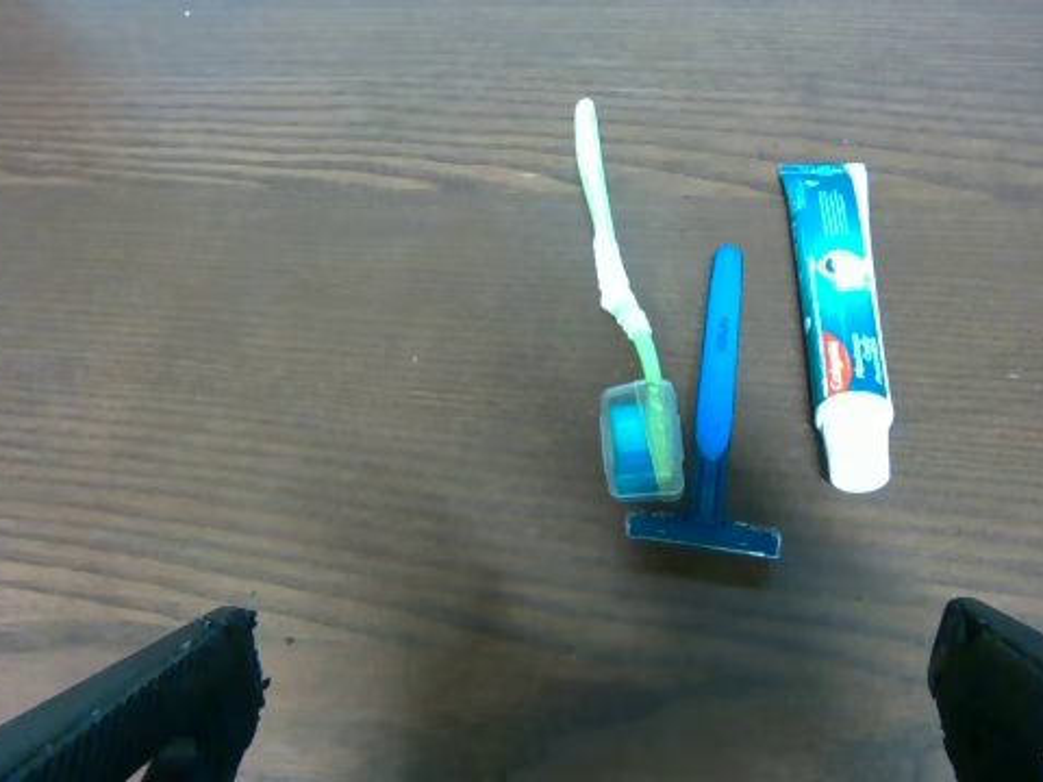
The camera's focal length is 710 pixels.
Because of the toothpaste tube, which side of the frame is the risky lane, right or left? right
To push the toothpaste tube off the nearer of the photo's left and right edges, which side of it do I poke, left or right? left
